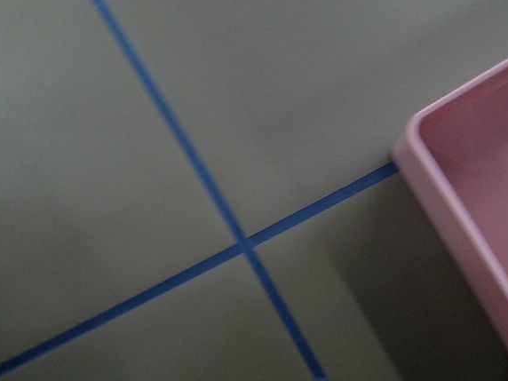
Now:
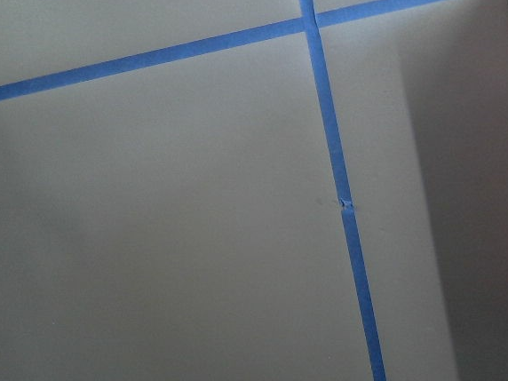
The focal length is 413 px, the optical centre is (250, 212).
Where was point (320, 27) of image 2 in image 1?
[252, 247]
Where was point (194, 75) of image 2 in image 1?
[166, 309]
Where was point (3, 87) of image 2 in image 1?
[31, 353]
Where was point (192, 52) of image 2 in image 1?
[160, 293]
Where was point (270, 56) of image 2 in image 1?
[220, 280]
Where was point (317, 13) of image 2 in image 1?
[247, 238]
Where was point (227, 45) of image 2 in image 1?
[185, 280]
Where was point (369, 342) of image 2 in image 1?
out of view
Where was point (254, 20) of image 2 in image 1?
[200, 256]
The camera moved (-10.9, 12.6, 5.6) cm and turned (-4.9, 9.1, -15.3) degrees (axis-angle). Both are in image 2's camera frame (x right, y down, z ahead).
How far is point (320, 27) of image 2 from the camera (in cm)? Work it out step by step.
In image 1: (252, 247)
Lens distortion: small
Without the rotation = (252, 247) rotated by (4.9, -9.1, 15.3) degrees = (182, 203)
Shift in y = 203 − 27 = 176 px
Pixels from centre = 203 − 212 = -9 px
Depth = (focal length × move down − pixels from centre × move ahead) ÷ shift = (413 × 12.6 − (-9) × 5.6) ÷ 176 = (5203.8 − (-50.4)) ÷ 176 = 5254.2 ÷ 176 = 29.9 cm
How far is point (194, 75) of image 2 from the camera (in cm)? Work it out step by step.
In image 1: (166, 309)
Lens distortion: small
Without the rotation = (166, 309) rotated by (4.9, -9.1, 15.3) degrees = (78, 241)
Shift in y = 241 − 75 = 166 px
Pixels from centre = 241 − 212 = 29 px
Depth = (focal length × move down − pixels from centre × move ahead) ÷ shift = (413 × 12.6 − 29 × 5.6) ÷ 166 = (5203.8 − 162.4) ÷ 166 = 5041.4 ÷ 166 = 30.4 cm
